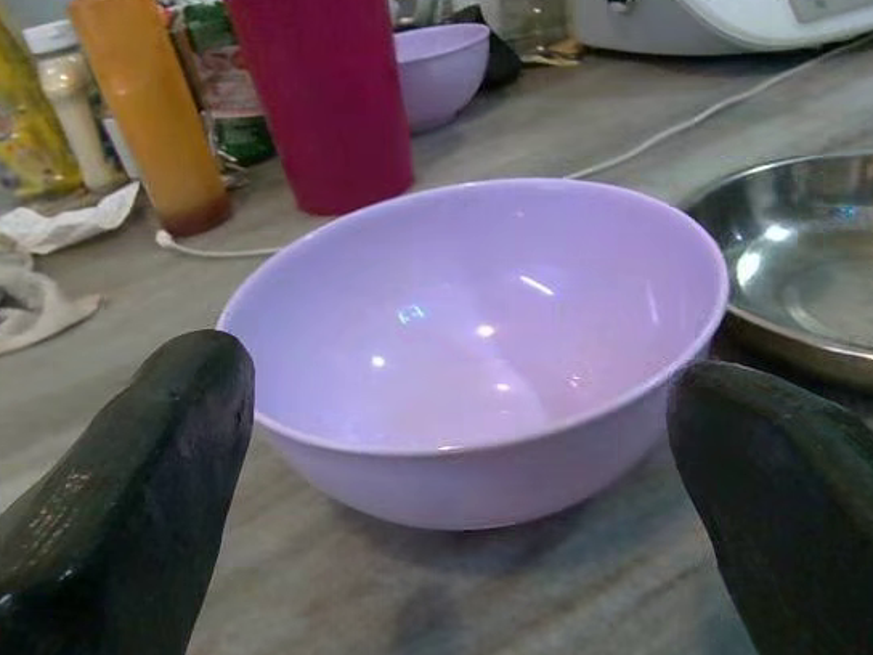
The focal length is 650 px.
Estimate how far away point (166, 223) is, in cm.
44.1
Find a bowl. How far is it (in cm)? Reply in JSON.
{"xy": [471, 347], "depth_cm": 25.0}
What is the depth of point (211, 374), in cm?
8.5
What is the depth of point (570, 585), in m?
0.17
